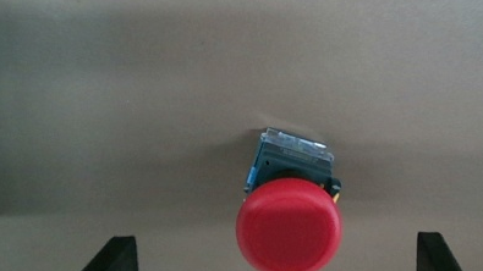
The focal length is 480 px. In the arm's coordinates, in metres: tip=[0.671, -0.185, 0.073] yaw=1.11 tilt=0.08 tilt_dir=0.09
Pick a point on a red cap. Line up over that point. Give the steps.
Red cap: pixel (287, 225)
Where the gripper would land: (280, 233)
Offset right in the image ≈ 0.002 m
Offset up in the image ≈ 0.002 m
Image right, in the arm's axes = (cos(yaw), sin(yaw)) = (cos(1.11), sin(1.11)) = (0.445, 0.896)
Image up, in the arm's axes = (-sin(yaw), cos(yaw)) = (-0.896, 0.445)
Move = offset right × image right + offset up × image up = 0.002 × (0.445, 0.896) + 0.002 × (-0.896, 0.445) = (-0.001, 0.003) m
Target = tip + move = (0.671, -0.185) + (-0.001, 0.003) = (0.670, -0.182) m
Length of the move = √((-0.001)² + 0.003²) = 0.003 m
Lined up to begin with (within 0.02 m)? 0.003 < 0.02, so yes
